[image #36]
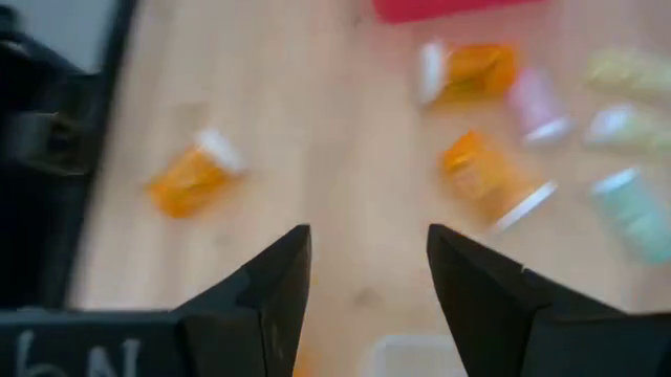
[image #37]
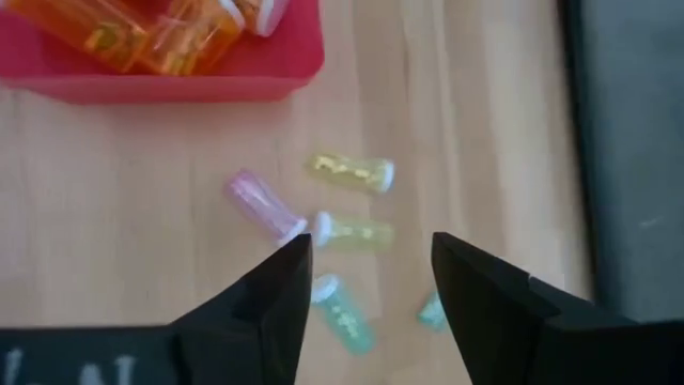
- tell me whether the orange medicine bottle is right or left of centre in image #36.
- left
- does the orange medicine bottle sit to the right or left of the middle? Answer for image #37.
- left
